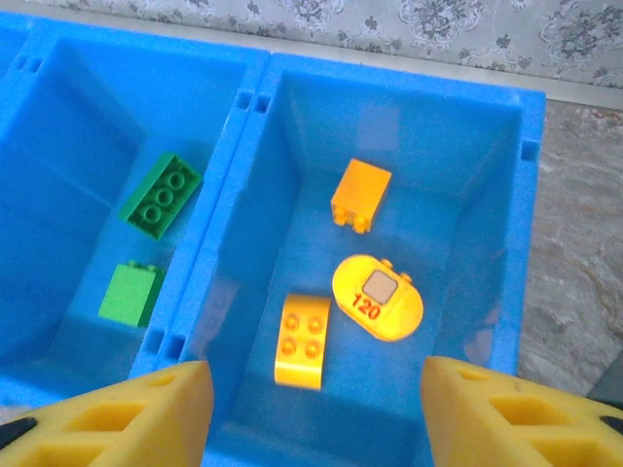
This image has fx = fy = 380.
<question>Down or up in the picture: which way must the orange brick @ (360, 195) go to end up at the rounded yellow brick @ (303, 341)?</question>
<answer>Down.</answer>
<question>Given a maximum jaw aperture of 20 millimeters, is the rounded yellow brick @ (303, 341) narrow enough to be grasped between the jaws? Yes or no?</question>
<answer>No.</answer>
<question>Is the orange brick @ (360, 195) wider than 60 millimeters in width? Yes or no?</question>
<answer>No.</answer>
